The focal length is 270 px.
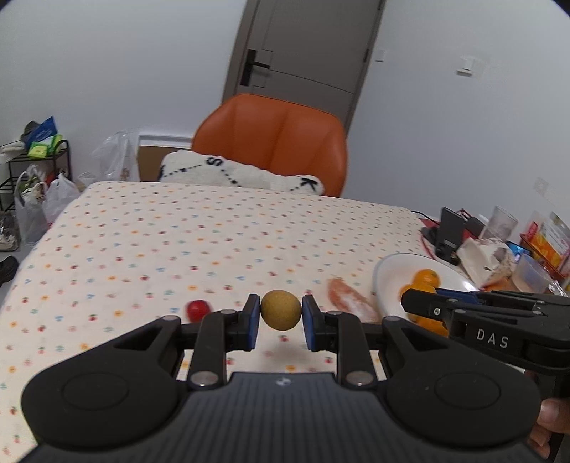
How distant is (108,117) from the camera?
125.0 cm

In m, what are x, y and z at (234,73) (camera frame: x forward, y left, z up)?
(1.341, 0.284, 0.974)

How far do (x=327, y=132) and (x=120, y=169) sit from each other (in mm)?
1142

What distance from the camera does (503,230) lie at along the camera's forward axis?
0.47 m

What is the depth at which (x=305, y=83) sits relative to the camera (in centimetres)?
148.0

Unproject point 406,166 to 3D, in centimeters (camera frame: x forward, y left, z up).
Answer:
(123.8, -64.3, 37.3)

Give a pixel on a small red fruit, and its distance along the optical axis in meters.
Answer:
(197, 309), 0.209 meters

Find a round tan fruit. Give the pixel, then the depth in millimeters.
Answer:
(281, 310), 135 millimeters

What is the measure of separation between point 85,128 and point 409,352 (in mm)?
1877

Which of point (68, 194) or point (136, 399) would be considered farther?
point (68, 194)

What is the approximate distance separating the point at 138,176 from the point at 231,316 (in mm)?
1579

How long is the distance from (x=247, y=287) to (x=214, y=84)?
4.917ft

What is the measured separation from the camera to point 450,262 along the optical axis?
1.438 feet

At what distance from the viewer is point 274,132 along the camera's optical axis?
0.79 m

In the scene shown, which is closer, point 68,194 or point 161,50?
point 68,194

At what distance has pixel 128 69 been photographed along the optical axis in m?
1.13

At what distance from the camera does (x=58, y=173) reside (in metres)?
1.18

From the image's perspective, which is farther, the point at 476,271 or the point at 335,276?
the point at 476,271

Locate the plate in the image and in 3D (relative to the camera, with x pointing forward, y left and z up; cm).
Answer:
(392, 274), at (31.2, -13.8, -4.6)

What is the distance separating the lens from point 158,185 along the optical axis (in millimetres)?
426
